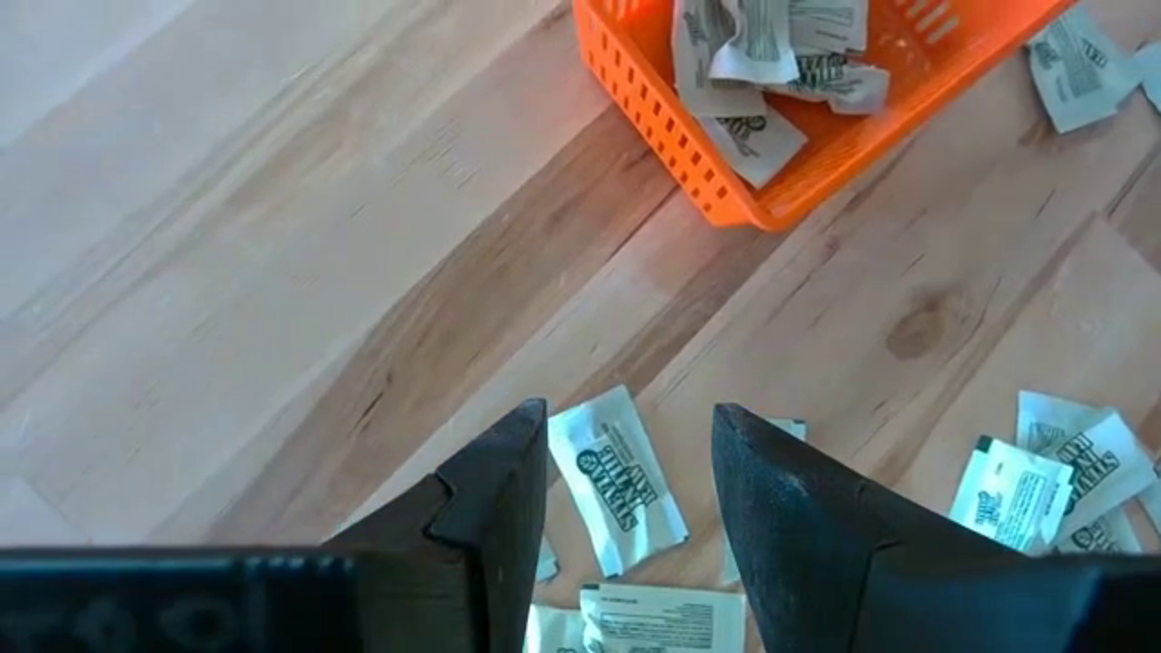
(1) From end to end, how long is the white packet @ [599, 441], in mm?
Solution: It comes to about 60 millimetres.
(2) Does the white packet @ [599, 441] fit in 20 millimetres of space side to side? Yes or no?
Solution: No.
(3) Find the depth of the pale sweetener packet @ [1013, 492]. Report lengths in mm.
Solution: It's roughly 229 millimetres from the lens.
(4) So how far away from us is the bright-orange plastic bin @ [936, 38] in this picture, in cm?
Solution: 24.1 centimetres, roughly.
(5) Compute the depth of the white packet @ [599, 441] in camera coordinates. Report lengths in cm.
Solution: That's 21.7 centimetres.
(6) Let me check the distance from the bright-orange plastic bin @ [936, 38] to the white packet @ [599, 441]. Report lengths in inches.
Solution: ~8.5 inches
